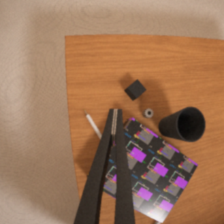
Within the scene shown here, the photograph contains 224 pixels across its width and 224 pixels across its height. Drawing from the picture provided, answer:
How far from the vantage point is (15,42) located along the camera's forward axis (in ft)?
3.425

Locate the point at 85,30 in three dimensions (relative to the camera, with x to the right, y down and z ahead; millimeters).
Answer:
(-173, -508, 1133)

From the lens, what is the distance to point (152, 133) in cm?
41.1

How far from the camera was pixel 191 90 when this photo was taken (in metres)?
0.507

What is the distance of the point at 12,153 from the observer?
0.981m

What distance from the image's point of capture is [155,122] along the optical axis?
1.566ft

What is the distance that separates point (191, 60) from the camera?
20.45 inches

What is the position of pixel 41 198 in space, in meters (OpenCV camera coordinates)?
(-0.402, 0.495, 0.981)

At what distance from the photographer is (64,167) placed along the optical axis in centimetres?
102.7

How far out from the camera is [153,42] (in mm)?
503

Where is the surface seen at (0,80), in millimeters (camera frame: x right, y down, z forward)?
(-663, -167, 1007)

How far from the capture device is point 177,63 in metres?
0.509
